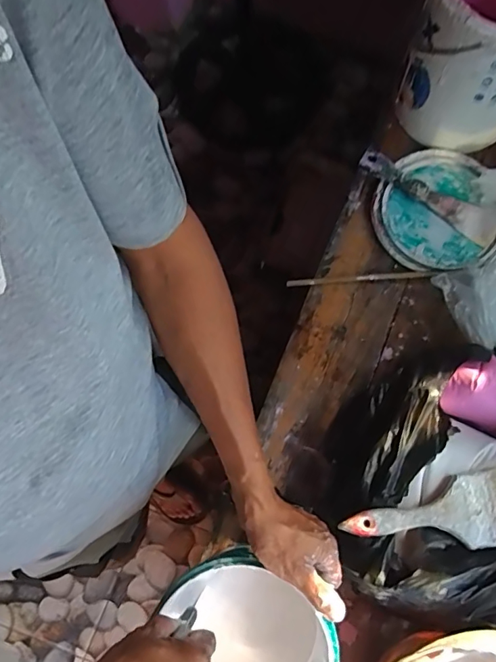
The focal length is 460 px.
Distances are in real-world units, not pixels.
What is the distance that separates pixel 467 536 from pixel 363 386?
0.220m

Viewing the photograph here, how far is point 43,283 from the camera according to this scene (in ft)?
0.769

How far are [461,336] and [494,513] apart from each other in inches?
8.90

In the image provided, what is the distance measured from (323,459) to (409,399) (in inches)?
5.30

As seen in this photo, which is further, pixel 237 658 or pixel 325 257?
pixel 325 257

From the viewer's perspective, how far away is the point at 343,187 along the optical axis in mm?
1318

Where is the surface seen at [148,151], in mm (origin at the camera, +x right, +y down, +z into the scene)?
(-55, -100, 283)

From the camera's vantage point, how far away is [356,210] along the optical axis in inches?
25.96

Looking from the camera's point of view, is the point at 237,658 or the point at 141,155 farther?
the point at 237,658

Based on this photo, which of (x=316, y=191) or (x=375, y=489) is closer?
(x=375, y=489)

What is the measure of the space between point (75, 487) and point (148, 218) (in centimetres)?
18.3

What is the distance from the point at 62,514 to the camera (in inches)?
12.40

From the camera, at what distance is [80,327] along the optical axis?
0.857 feet

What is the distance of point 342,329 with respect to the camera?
1.995 ft

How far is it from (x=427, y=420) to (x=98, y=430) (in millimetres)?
359

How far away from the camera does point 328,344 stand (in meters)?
0.610

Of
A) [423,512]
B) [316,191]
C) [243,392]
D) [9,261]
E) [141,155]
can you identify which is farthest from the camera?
[316,191]

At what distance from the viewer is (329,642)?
37.1 centimetres

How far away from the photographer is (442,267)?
605 mm

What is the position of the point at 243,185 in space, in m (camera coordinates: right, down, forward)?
(-0.005, -0.456, 1.540)

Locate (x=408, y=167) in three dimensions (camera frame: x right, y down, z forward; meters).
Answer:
(0.227, -0.226, 0.657)

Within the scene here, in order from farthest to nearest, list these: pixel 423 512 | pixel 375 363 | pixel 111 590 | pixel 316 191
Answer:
pixel 316 191
pixel 111 590
pixel 375 363
pixel 423 512

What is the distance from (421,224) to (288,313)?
86.1 centimetres
